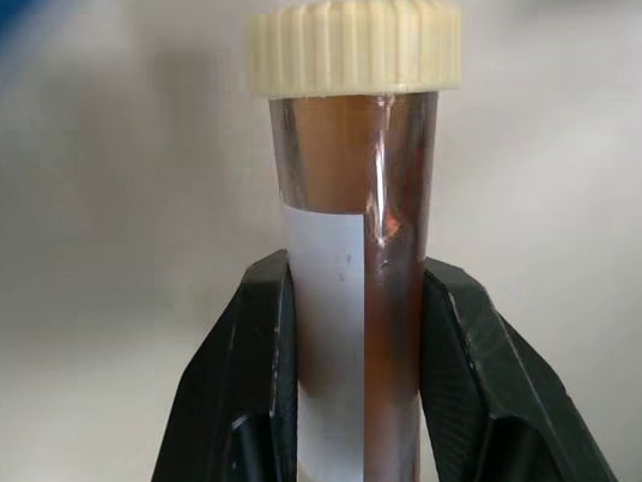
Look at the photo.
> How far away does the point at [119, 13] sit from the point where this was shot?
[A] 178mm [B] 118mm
B
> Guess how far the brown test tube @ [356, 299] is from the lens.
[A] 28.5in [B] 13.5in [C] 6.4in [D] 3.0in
D
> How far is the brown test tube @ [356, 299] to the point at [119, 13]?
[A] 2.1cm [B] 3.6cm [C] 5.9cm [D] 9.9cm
D
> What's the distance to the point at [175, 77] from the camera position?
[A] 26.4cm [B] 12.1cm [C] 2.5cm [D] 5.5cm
B
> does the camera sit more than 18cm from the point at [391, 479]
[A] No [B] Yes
A
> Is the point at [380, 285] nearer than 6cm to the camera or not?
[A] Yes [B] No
B
